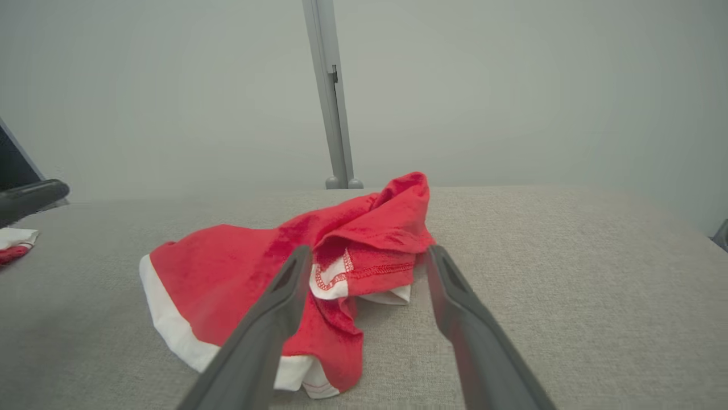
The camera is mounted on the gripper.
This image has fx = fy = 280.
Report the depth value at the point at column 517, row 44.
0.523 m.
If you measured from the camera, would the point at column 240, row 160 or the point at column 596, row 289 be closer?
The point at column 596, row 289.
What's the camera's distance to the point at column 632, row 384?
0.172 m.
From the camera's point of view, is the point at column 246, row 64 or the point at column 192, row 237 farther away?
The point at column 246, row 64.
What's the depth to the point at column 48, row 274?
0.310 m.
